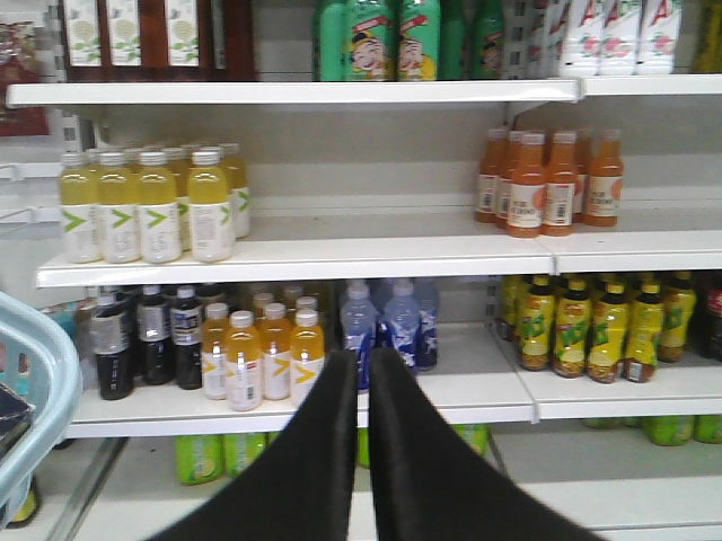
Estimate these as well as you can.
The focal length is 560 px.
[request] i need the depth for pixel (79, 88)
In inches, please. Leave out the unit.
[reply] 33
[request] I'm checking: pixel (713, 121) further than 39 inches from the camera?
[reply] Yes
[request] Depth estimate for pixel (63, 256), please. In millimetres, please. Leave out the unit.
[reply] 997
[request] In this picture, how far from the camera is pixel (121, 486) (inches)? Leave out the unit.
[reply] 49
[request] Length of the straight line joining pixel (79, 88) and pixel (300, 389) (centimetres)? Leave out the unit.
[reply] 63
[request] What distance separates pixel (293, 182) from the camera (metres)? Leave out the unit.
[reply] 1.23
